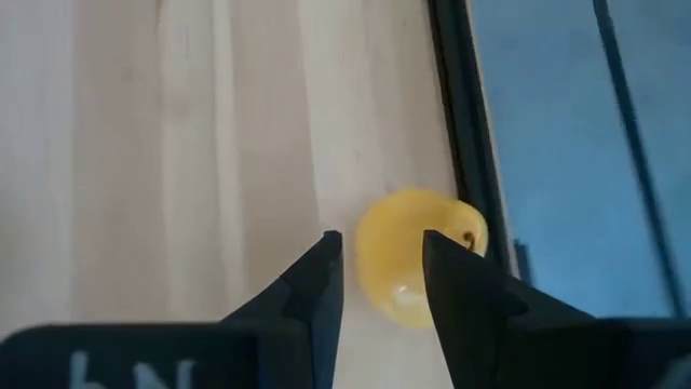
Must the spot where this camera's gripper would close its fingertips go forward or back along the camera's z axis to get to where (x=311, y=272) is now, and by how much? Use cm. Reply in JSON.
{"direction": "back", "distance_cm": 3.2}

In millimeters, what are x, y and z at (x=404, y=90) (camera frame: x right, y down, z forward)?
(42, -75, 249)

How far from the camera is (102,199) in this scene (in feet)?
0.656

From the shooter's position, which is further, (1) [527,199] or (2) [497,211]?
(1) [527,199]

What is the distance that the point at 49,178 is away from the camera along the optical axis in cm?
19.6

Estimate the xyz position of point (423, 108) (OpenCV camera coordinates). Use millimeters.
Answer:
(56, -62, 250)

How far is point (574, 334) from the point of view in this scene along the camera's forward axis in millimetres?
46

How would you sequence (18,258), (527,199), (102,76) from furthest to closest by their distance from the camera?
1. (527,199)
2. (102,76)
3. (18,258)

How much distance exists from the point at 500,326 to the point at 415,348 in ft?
0.588

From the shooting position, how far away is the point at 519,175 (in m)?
1.236

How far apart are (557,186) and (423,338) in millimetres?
1273

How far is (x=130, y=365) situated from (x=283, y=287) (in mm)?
36

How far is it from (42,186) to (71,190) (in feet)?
0.049

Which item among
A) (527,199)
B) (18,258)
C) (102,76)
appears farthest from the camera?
(527,199)

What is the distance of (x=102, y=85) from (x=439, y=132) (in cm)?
22.1

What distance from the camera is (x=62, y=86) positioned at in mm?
205

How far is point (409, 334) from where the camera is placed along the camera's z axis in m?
0.224

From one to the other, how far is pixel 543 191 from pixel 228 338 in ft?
4.640

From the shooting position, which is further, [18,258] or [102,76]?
[102,76]

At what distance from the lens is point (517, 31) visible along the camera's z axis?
4.411 ft

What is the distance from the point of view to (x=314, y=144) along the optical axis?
0.230 metres

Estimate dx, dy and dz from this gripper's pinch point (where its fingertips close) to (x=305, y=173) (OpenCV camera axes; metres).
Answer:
(-0.037, -0.032, 0.117)

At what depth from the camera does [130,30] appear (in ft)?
0.715

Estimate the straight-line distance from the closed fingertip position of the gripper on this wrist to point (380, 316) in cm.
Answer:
12.8

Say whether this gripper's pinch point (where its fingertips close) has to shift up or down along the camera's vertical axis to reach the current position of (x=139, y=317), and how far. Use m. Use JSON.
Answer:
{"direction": "down", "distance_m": 0.051}

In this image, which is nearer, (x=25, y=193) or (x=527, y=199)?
(x=25, y=193)

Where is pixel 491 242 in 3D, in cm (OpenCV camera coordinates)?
(9.7, 3.2, 23.0)
